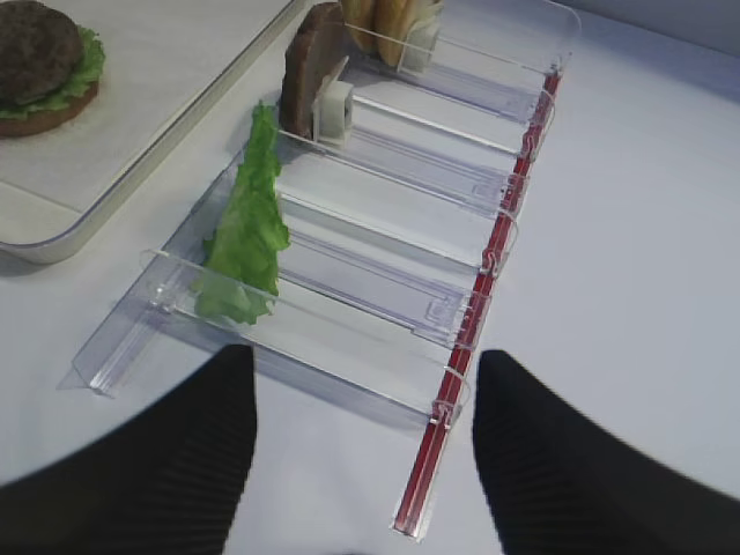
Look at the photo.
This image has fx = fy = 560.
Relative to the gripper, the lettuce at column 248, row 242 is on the left.
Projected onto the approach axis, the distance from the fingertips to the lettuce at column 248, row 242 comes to 154 millimeters.
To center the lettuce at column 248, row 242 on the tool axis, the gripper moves 59 millimeters to the left and 25 millimeters down.
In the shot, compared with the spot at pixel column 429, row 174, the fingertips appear lower.
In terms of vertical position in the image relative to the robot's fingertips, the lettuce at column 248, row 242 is further up.
